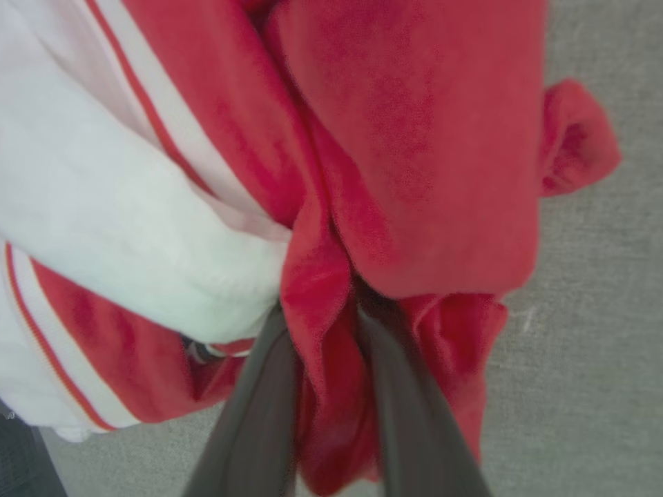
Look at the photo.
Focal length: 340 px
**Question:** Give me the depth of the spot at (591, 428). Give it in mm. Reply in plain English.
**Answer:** Seen from the camera, the spot at (591, 428) lies at a depth of 90 mm.

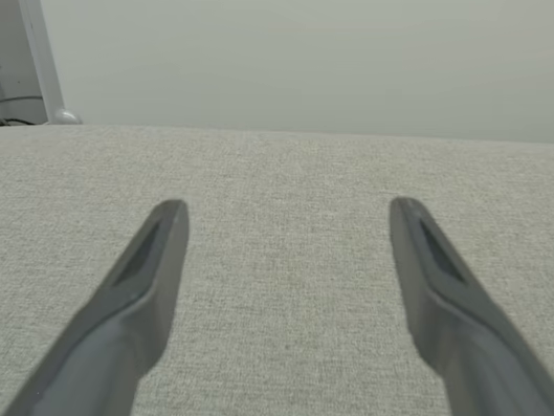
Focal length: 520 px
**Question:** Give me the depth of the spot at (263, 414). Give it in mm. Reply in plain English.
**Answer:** Seen from the camera, the spot at (263, 414) lies at a depth of 205 mm.

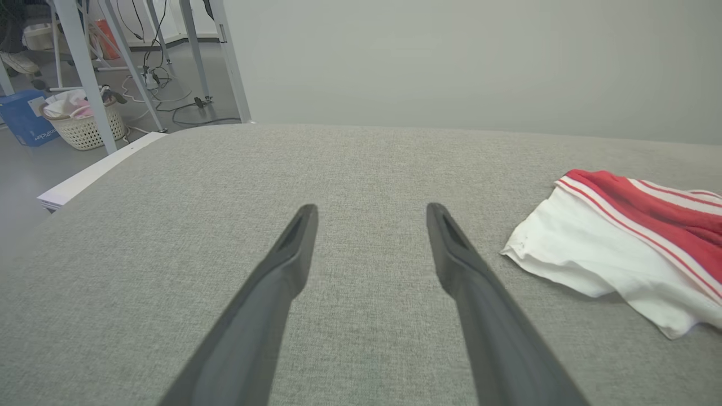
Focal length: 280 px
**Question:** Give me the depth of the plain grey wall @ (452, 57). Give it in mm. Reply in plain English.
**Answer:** Seen from the camera, the plain grey wall @ (452, 57) lies at a depth of 529 mm.

